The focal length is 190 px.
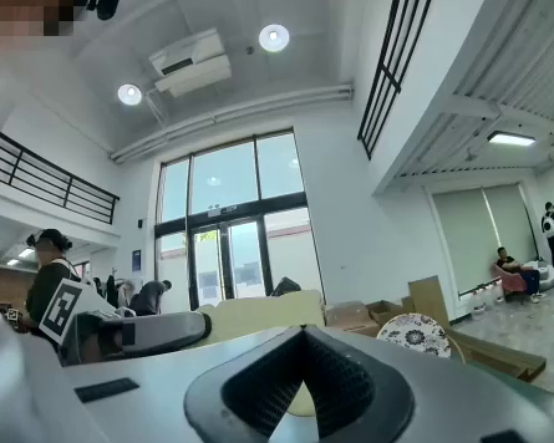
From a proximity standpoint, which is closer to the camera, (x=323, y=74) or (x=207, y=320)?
(x=207, y=320)

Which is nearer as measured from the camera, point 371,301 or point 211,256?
point 371,301

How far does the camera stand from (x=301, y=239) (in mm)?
3327

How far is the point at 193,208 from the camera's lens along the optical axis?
12.845 feet

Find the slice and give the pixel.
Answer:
(265, 314)

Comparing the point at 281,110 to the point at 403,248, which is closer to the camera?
the point at 403,248

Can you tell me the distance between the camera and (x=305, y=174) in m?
3.423

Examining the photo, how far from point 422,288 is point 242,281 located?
314.1cm

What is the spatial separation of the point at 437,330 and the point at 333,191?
281.7cm

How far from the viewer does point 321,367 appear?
0.253 ft

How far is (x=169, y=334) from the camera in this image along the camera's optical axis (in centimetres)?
13.0

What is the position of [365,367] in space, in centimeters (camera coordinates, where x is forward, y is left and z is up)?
(5.5, -3.2, -5.6)

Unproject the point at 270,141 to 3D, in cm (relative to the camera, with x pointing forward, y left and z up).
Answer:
(403.9, 16.2, 177.3)

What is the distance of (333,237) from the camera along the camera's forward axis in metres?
3.013

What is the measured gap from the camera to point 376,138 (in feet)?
8.946

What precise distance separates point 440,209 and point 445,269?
3.758 ft

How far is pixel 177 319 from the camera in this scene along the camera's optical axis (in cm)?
13.9

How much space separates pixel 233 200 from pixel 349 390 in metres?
3.859
